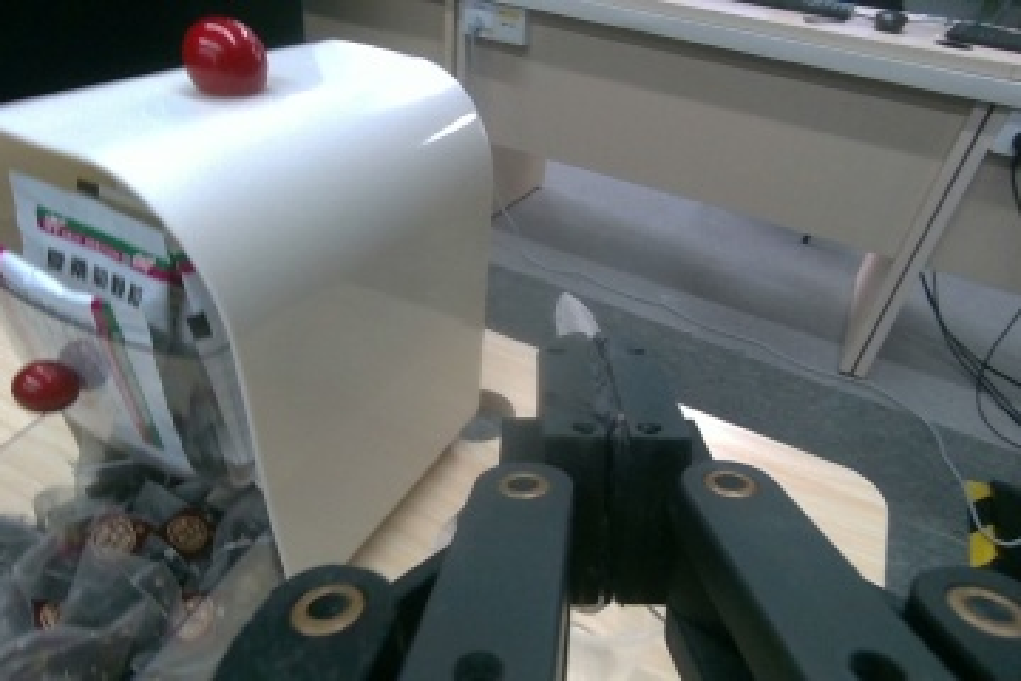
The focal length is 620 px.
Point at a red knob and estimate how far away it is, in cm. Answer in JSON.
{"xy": [46, 387], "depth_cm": 19.0}
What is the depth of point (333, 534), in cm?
26.3
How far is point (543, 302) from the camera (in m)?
1.726
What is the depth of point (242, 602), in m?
0.225
